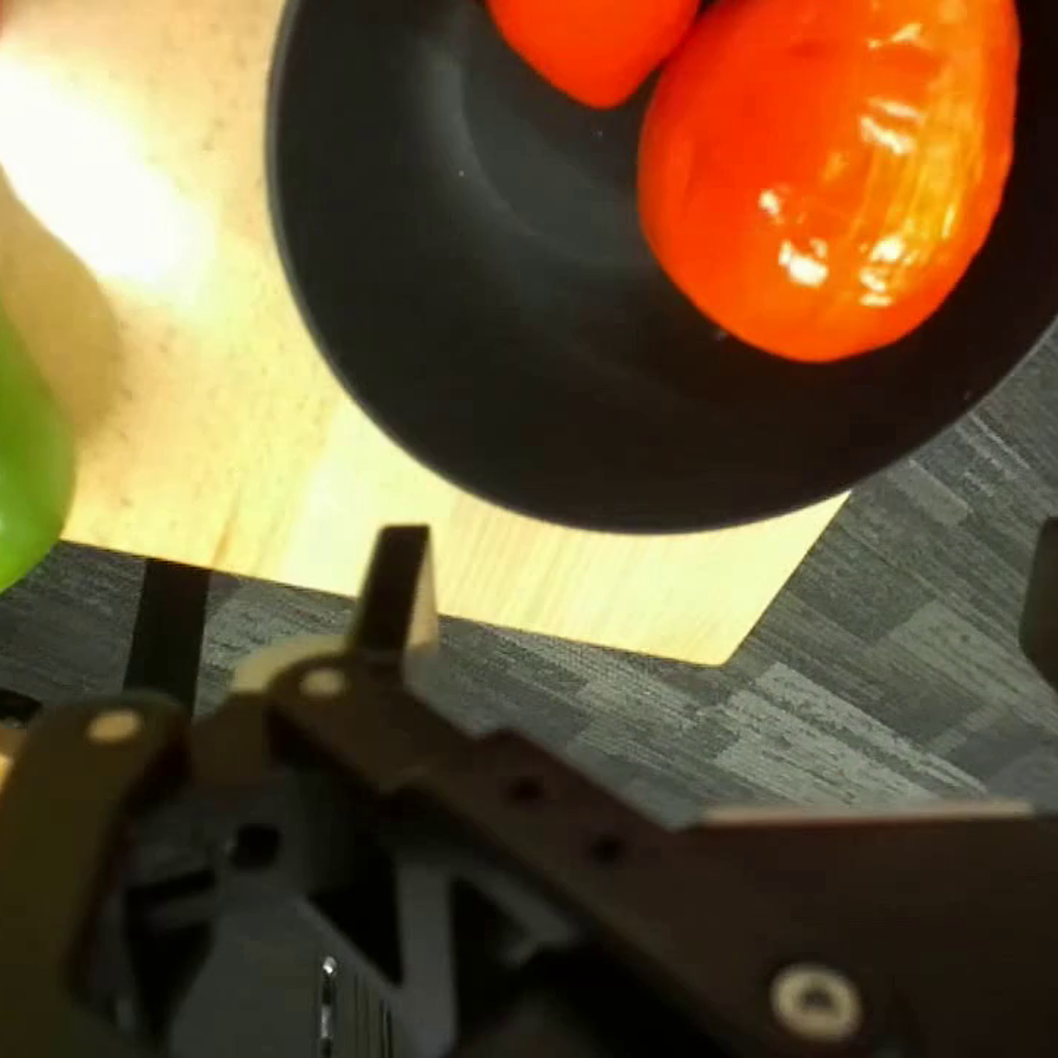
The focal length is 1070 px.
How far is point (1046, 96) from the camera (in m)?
0.226
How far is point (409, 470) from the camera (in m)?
0.321
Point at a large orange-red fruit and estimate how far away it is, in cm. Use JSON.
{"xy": [830, 175], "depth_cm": 20.1}
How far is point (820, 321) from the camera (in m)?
0.220
